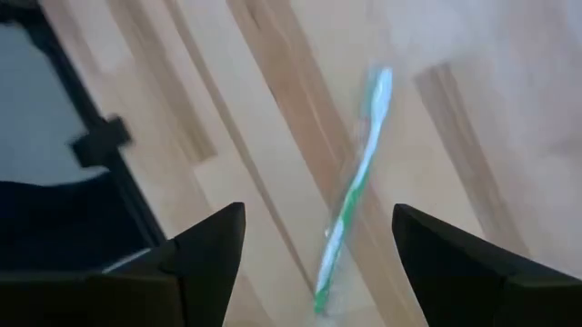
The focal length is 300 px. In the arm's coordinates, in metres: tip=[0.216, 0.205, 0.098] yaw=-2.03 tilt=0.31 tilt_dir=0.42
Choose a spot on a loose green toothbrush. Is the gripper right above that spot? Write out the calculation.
Loose green toothbrush: at (353, 196)
Going straight down, the gripper lands at: (341, 167)
Offset right in the image ≈ 0.009 m
Offset up in the image ≈ -0.021 m
Image right, in the arm's axes = (cos(yaw), sin(yaw)) = (cos(-2.03), sin(-2.03)) = (-0.443, -0.896)
Image up, in the arm's axes = (-sin(yaw), cos(yaw)) = (0.896, -0.443)
Move = offset right × image right + offset up × image up = 0.009 × (-0.443, -0.896) + (-0.021) × (0.896, -0.443) = (-0.023, 0.001) m
New position = tip + move = (0.216, 0.205) + (-0.023, 0.001) = (0.193, 0.206) m
Length of the move = √((-0.023)² + 0.001²) = 0.023 m
Lined up (within 0.02 m)? 0.023 ≥ 0.02, so no
